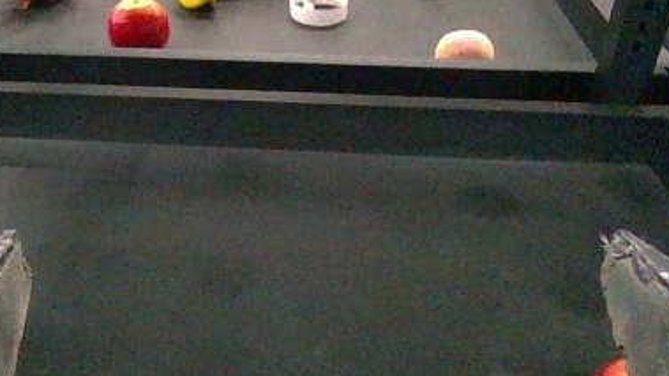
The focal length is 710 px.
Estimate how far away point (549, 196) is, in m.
0.762
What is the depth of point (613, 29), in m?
0.802
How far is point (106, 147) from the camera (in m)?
0.854
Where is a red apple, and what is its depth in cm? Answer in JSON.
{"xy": [138, 20], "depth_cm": 102.7}
